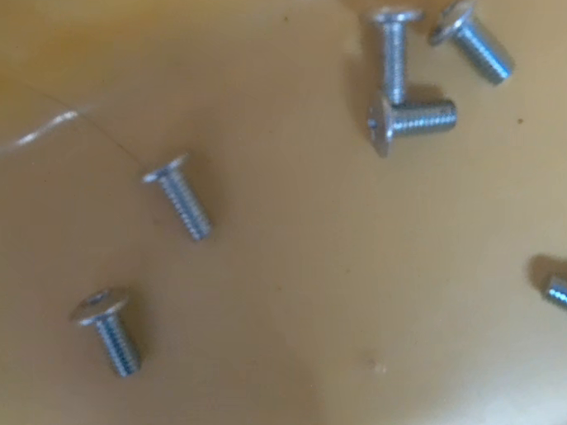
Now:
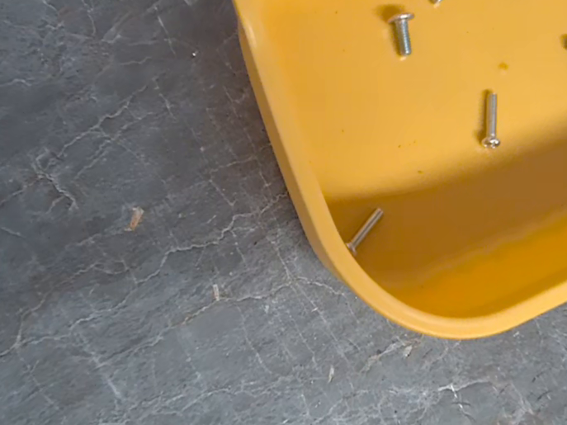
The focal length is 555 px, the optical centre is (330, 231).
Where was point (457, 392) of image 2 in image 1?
out of view
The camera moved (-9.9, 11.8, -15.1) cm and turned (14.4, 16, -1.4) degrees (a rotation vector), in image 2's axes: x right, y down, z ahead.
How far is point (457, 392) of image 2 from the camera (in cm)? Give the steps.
Same point in image 1: out of view, so can't triangulate
Depth by eye ≈ 23.1 cm
